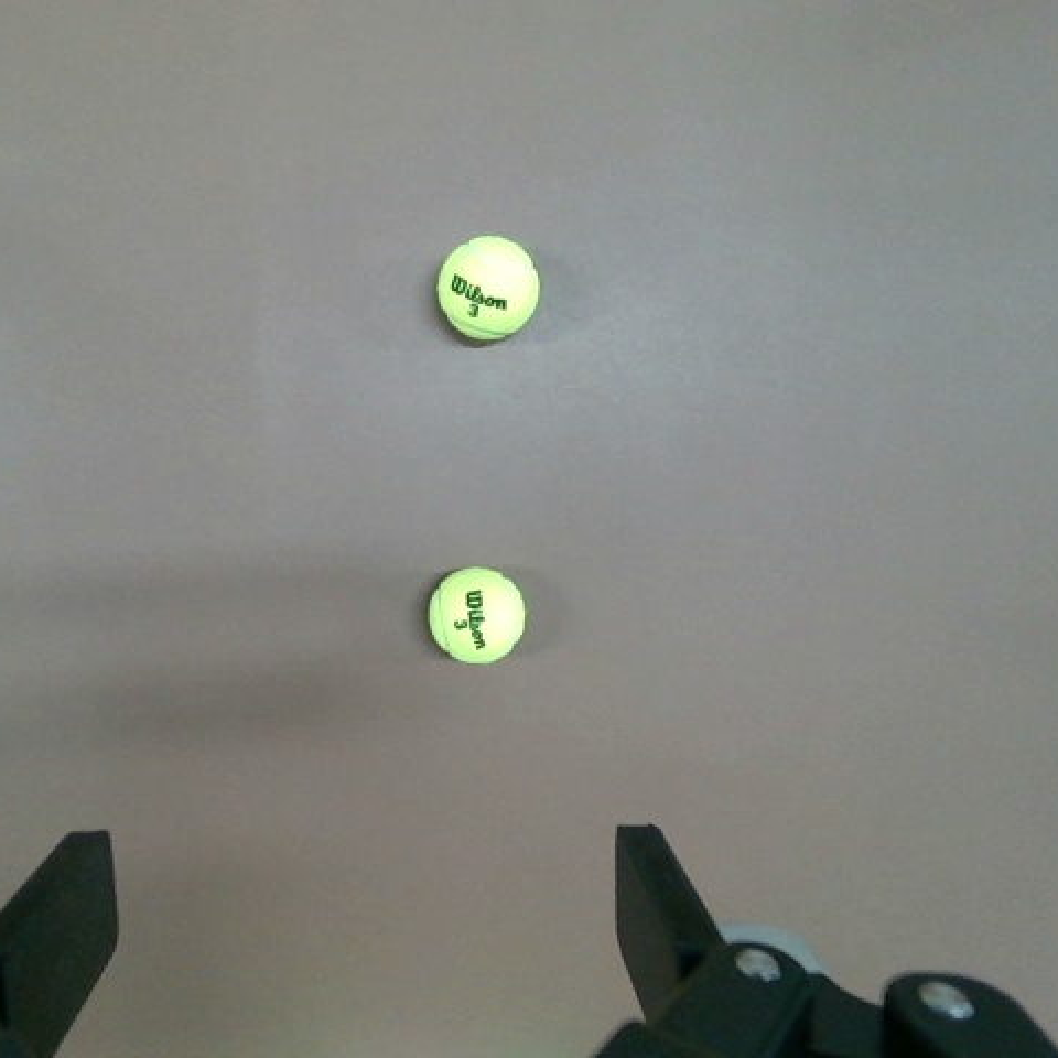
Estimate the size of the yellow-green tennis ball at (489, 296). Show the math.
Real span ≈ 6.8 cm
Opposite edges: (489, 236), (489, 340)
Apparent span = 340 − 236 = 104 px
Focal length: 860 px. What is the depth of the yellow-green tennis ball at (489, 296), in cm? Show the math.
Depth = focal length × real span ÷ apparent span = 860 × 6.8 ÷ 104 = 56.2 cm
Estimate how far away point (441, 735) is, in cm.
66.3
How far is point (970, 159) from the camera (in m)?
0.61
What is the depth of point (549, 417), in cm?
63.5
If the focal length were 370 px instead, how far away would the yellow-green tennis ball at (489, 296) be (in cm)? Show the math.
Depth = focal length × real span ÷ apparent span = 370 × 6.8 ÷ 104 = 24.2 cm
